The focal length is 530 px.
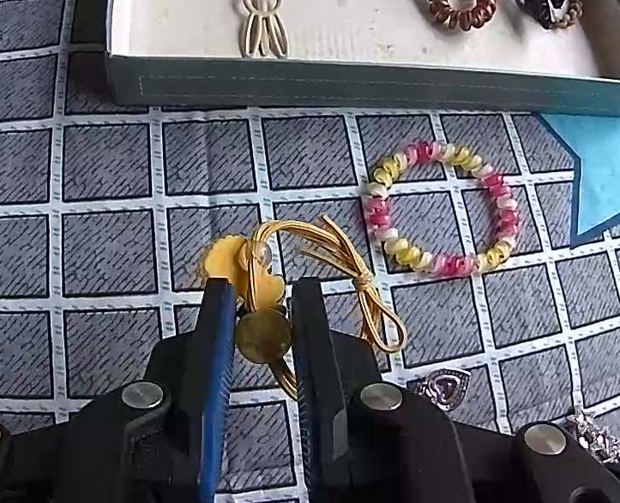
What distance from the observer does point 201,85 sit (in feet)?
0.662

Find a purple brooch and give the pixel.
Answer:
(444, 383)

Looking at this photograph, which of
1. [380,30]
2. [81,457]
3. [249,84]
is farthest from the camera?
[380,30]

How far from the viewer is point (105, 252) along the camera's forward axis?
0.640 ft

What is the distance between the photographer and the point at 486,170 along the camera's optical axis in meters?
0.232

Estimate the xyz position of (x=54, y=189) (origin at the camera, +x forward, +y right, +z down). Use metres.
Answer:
(0.197, -0.104, -0.022)

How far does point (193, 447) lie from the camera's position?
75 millimetres

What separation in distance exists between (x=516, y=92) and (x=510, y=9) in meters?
0.077

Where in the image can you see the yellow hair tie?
(265,335)

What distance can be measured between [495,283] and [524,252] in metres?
0.023

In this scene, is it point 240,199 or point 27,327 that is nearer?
point 27,327

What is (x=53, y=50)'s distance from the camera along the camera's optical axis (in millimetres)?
211

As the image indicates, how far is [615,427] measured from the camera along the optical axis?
217mm

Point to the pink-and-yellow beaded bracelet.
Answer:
(444, 209)

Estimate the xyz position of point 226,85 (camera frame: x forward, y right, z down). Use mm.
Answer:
(204, -33, -67)

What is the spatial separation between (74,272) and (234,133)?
89mm

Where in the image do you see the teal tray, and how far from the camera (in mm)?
[380,83], 214 mm

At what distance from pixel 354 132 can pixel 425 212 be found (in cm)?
4.8

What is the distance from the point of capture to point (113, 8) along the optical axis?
0.619 feet

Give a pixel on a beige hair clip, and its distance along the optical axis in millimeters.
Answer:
(264, 12), 231 millimeters

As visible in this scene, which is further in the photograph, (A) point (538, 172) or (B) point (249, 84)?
(A) point (538, 172)

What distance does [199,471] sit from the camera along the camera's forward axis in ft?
0.236
